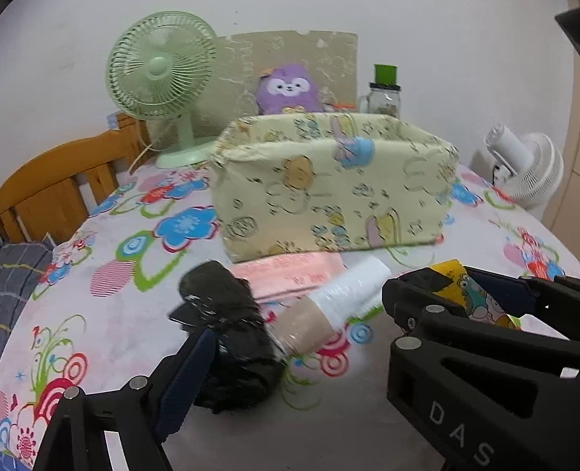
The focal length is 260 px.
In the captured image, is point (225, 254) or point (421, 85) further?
point (421, 85)

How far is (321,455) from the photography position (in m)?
0.094

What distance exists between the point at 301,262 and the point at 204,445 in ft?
0.484

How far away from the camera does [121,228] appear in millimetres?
297

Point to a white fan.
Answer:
(524, 166)

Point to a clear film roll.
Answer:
(336, 302)

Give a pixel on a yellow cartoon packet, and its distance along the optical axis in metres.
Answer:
(473, 298), 0.102 metres

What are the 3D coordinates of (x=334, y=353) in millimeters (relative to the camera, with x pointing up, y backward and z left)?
(-71, -145, -26)

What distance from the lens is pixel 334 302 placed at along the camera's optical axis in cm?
15.6

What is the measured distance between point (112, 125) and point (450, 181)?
2.528 ft

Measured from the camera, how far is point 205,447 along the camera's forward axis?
0.322 feet

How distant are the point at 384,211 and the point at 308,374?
13.4cm

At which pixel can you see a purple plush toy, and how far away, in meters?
[288, 89], 0.506 meters

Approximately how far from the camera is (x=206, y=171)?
43.5 centimetres

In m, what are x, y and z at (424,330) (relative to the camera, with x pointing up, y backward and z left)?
(-0.030, -0.073, -0.043)

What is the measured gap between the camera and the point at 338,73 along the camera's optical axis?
574mm

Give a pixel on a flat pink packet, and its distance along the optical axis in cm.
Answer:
(290, 272), 19.5 cm

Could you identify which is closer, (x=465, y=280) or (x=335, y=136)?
(x=465, y=280)

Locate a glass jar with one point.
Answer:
(383, 98)

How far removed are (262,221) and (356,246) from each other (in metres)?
0.082

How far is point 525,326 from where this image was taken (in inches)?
5.26

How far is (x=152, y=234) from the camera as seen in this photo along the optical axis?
27.4cm

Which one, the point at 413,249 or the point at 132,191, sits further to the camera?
the point at 132,191
